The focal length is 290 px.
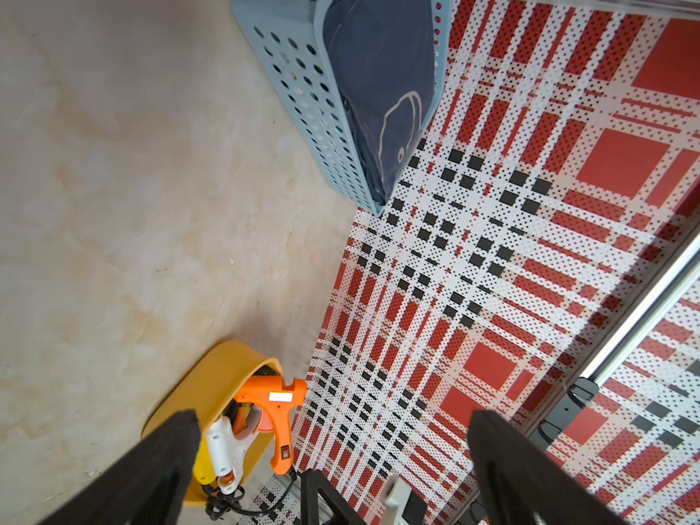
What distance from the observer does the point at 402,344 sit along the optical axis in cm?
66.0

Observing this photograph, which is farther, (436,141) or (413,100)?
(436,141)

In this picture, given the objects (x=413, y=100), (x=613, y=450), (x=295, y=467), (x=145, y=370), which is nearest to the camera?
(x=145, y=370)

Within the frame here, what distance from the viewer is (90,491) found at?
2.38 inches

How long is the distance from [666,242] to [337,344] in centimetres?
60.3

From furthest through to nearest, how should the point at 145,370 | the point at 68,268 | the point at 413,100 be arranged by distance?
the point at 413,100
the point at 145,370
the point at 68,268

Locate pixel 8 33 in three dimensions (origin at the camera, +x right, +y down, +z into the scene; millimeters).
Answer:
(-149, -94, 119)

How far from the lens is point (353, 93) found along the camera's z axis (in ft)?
0.784

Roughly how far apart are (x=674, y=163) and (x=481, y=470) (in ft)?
1.666

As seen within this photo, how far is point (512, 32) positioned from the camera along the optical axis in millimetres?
432

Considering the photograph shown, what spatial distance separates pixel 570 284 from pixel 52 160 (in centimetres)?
60.9

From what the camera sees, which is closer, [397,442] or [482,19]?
[482,19]

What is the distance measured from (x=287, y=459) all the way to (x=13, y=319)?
0.332 meters

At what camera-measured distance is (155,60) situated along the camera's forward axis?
0.172 m

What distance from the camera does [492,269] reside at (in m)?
0.533

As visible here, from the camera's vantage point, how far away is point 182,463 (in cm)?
8.8

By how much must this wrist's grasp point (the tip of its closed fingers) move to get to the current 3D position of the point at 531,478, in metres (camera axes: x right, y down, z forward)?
(0.047, -0.003, -0.025)

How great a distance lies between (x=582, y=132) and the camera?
42.8 cm

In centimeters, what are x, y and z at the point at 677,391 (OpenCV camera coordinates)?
(46.6, 17.2, 45.1)

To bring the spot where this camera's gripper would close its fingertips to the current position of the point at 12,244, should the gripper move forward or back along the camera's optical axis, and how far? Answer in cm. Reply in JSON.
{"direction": "forward", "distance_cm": 5.2}

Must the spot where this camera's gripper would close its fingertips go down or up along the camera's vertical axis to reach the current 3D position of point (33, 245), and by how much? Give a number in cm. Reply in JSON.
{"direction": "up", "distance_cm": 5.9}

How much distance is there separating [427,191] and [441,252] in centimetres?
11.0

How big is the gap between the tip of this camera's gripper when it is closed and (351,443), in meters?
0.834

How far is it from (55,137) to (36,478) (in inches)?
9.67

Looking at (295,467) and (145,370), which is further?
(295,467)

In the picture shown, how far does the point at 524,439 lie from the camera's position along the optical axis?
0.270 feet

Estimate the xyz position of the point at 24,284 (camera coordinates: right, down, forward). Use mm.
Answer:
(-189, 12, 160)
